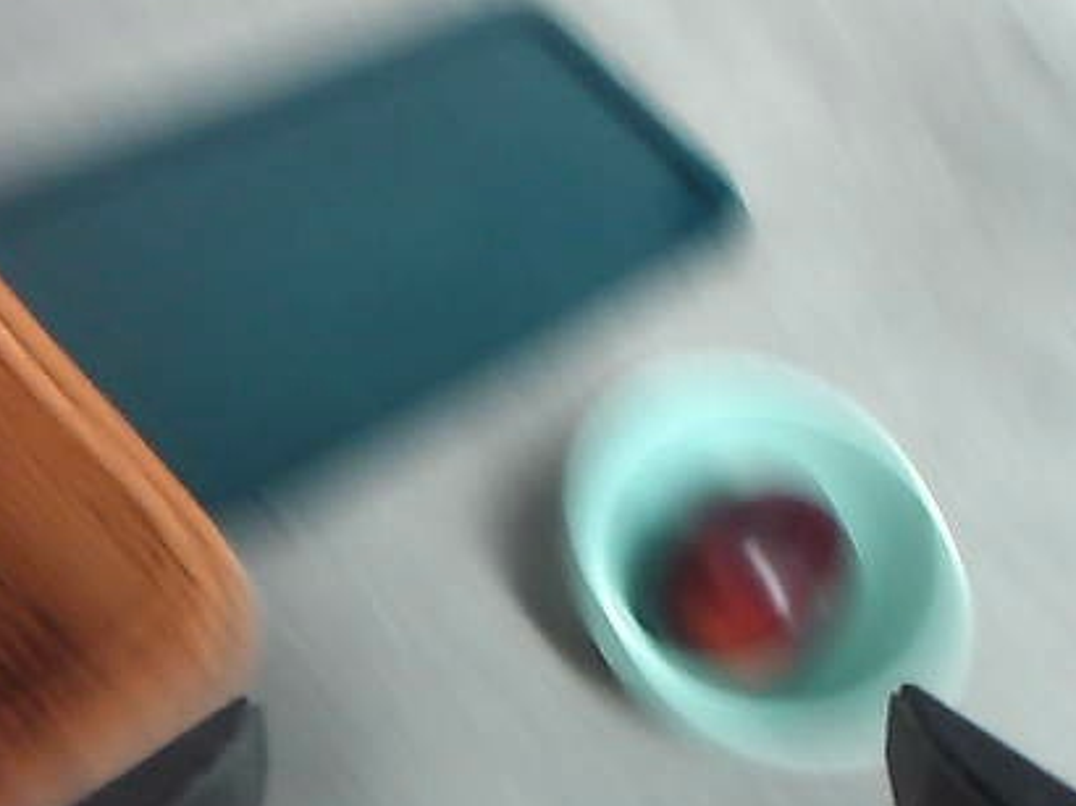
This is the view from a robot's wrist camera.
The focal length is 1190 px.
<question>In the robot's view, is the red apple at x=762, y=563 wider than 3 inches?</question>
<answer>Nope.</answer>
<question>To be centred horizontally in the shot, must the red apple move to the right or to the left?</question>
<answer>Left.</answer>
